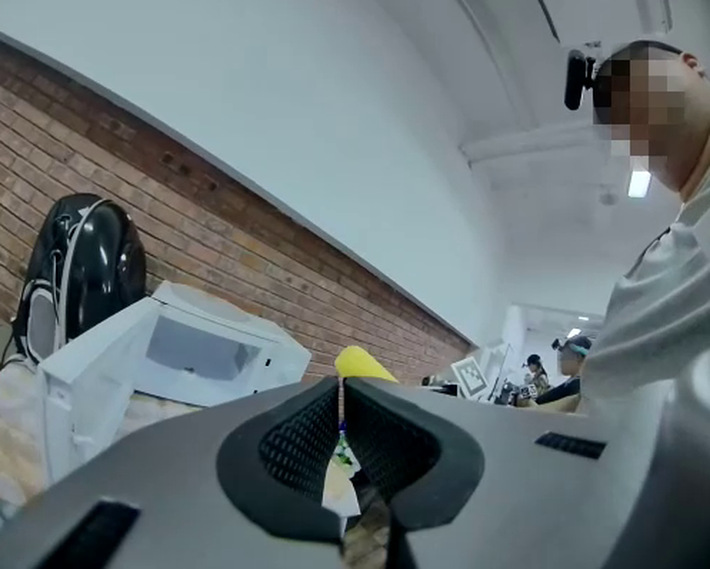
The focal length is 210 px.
**Which one is more distant from the lens: the point at [376, 469] or the point at [289, 176]?**
The point at [289, 176].

**Report the depth value at the point at [482, 245]. (in centimeters)**
194.5 cm.

**How much farther away does the point at [432, 310] sit than the point at [416, 209] in centimeters?**
28.4 cm.

**Judging by depth only, is the point at [399, 195] nearer to the viewer than the point at [426, 366]? Reply YES or NO.**
YES.

